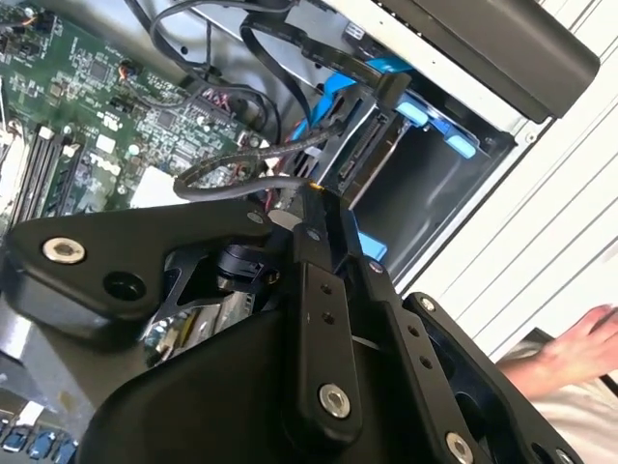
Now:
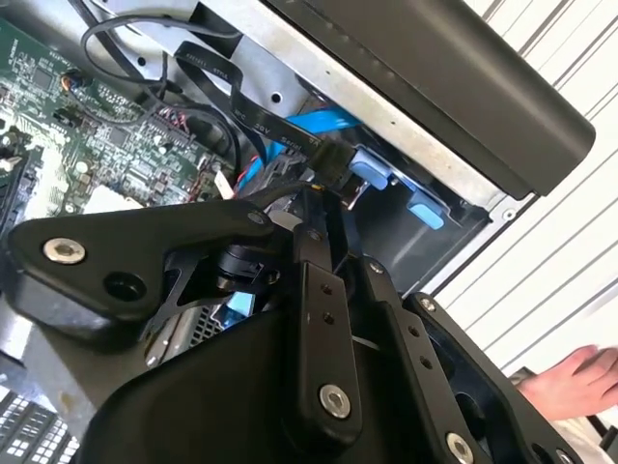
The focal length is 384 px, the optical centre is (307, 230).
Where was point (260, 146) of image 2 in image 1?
[306, 108]
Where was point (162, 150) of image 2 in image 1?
[206, 128]
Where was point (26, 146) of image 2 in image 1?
[84, 134]
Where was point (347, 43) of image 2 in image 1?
out of view
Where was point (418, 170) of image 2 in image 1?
[455, 103]
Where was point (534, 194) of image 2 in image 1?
[551, 118]
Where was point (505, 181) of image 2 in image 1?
[527, 108]
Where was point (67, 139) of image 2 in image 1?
[119, 125]
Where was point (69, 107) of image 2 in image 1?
[121, 95]
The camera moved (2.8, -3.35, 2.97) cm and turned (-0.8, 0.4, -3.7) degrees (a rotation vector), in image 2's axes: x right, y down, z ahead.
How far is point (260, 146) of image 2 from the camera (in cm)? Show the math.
Same point in image 1: (306, 108)
Lens distortion: small
Without the rotation = (306, 108) rotated by (0.8, -0.4, 3.7) degrees = (311, 102)
Shift in x = 311 − 260 = 51 px
Pixels from centre = 311 − 307 = 4 px
Depth = (focal length × move right − pixels from centre × move ahead) ÷ shift = (384 × 2.8 − 4 × 2.97) ÷ 51 = (1075.2 − 11.88) ÷ 51 = 1063.32 ÷ 51 = 20.8 cm
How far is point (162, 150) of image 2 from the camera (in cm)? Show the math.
Same point in image 1: (206, 128)
Lens distortion: small
Without the rotation = (206, 128) rotated by (0.8, -0.4, 3.7) degrees = (210, 116)
Shift in x = 210 − 162 = 48 px
Pixels from centre = 210 − 307 = -97 px
Depth = (focal length × move right − pixels from centre × move ahead) ÷ shift = (384 × 2.8 − (-97) × 2.97) ÷ 48 = (1075.2 − (-288.09)) ÷ 48 = 1363.29 ÷ 48 = 28.4 cm
